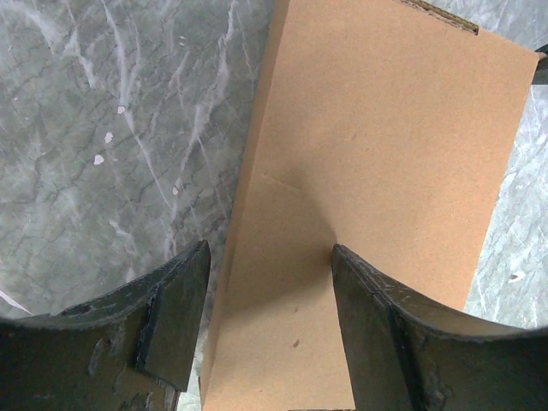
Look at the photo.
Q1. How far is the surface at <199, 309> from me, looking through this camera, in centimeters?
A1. 13 cm

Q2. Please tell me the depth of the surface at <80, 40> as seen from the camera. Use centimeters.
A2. 14 cm

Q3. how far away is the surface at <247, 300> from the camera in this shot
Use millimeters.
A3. 146 mm

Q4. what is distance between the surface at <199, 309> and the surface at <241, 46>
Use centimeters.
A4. 12 cm

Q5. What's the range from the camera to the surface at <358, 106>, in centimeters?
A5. 14 cm

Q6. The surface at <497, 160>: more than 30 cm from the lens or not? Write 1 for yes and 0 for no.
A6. 0

